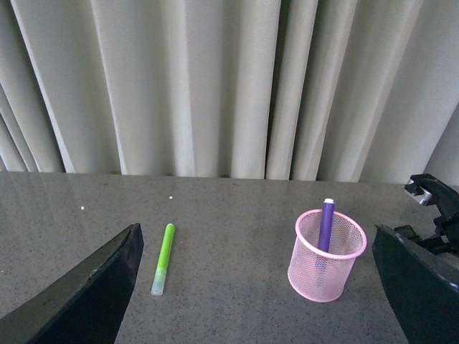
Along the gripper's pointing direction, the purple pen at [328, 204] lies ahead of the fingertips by 24.7 centimetres.
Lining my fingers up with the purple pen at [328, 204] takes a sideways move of 13.0 centimetres right.
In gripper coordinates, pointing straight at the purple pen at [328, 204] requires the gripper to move down.
